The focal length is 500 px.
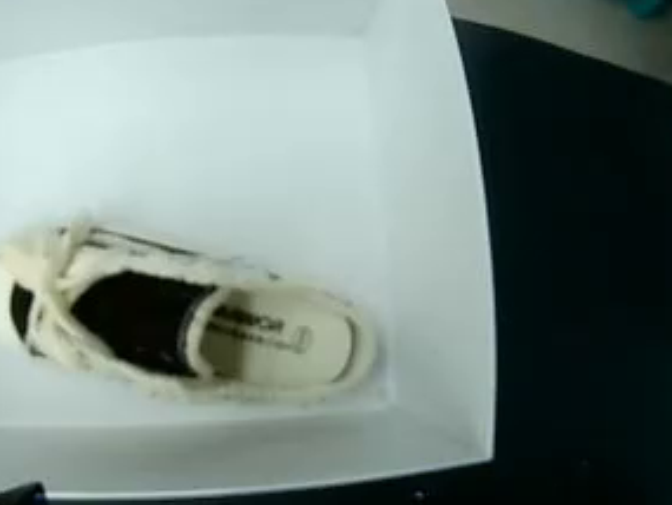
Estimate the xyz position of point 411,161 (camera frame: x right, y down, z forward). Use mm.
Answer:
(49, -58, 311)

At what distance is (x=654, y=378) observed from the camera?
42.1 centimetres

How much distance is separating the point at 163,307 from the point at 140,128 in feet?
0.49

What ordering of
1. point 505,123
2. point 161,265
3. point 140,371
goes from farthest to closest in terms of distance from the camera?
point 505,123 → point 161,265 → point 140,371

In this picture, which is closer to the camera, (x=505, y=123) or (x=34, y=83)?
(x=34, y=83)

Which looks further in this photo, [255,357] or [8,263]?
[255,357]

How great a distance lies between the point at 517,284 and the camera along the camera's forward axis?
390 millimetres

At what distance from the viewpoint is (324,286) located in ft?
1.15

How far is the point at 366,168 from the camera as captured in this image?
370 mm

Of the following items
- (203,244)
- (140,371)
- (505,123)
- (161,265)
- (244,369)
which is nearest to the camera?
(140,371)

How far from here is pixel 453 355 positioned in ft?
0.85

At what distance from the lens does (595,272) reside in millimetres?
413

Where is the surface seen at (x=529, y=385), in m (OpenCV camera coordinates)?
(0.164, 0.103, 0.382)

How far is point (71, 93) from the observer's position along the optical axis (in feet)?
1.07

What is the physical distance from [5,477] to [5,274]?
12.3cm

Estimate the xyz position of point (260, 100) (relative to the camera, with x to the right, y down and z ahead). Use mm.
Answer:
(-52, -114, 358)

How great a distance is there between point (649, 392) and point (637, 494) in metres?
0.10

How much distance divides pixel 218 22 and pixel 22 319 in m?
0.25

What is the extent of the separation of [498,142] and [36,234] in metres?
0.35

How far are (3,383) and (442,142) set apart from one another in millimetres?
330

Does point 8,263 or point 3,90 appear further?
point 3,90

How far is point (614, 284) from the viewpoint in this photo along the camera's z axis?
0.42 metres

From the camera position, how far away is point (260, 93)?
359 mm
